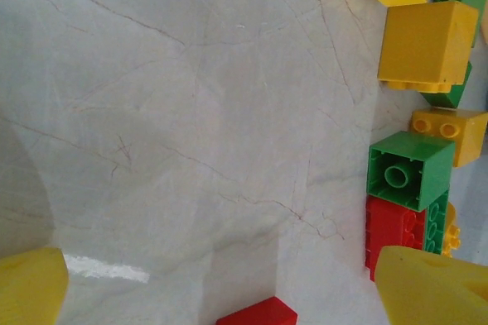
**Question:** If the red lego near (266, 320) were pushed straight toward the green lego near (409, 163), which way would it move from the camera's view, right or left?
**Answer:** right

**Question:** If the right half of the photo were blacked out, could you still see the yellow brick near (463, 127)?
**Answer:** no

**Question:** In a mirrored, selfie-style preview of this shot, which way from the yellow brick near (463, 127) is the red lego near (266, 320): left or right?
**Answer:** right

